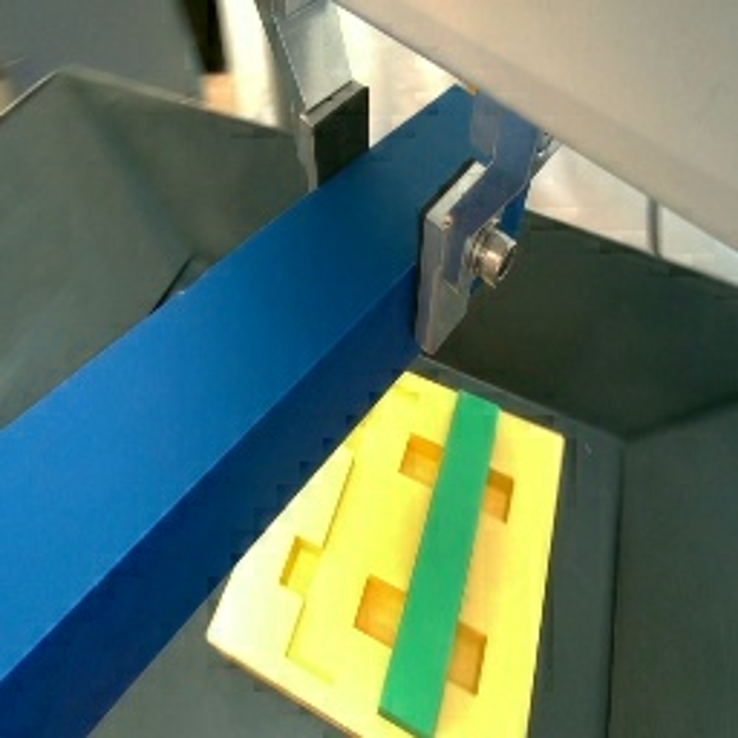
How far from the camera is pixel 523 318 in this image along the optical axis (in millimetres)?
442

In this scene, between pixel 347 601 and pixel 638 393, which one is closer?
pixel 347 601

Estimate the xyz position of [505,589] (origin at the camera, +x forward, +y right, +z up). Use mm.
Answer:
(345, 112, -128)

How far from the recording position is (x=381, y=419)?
422mm

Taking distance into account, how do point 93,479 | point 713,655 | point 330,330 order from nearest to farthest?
point 93,479, point 330,330, point 713,655

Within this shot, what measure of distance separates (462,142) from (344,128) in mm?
44

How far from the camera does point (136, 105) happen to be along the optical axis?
50.0 cm

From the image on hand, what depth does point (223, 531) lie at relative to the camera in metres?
0.109

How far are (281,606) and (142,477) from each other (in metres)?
0.274

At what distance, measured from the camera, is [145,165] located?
1.764 feet

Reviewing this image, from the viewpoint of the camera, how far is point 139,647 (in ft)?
0.334

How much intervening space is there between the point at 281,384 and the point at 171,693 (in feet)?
1.146

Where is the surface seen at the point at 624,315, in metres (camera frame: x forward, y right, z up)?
(0.401, 0.237, 0.036)

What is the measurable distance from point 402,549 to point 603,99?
0.330m

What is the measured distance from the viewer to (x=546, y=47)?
63 mm

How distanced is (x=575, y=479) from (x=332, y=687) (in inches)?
10.92

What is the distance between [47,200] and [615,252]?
570mm

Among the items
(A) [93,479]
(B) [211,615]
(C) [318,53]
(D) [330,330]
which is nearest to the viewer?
(A) [93,479]

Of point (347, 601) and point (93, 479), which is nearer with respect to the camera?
point (93, 479)

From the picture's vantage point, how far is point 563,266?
0.403 m

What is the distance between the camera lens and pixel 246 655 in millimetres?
326

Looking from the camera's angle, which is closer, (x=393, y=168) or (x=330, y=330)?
(x=330, y=330)

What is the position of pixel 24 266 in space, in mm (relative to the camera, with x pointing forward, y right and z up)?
(461, -348, 79)
